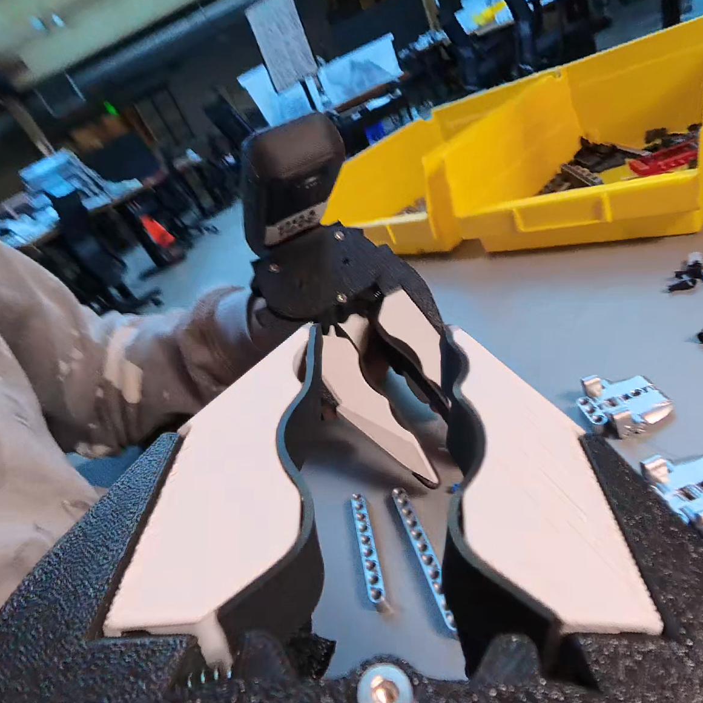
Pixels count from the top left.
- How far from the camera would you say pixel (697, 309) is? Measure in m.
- around 0.286 m
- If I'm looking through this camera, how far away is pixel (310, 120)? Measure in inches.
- around 8.7 in
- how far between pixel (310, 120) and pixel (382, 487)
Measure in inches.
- around 7.5 in
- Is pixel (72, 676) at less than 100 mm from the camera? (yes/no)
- yes
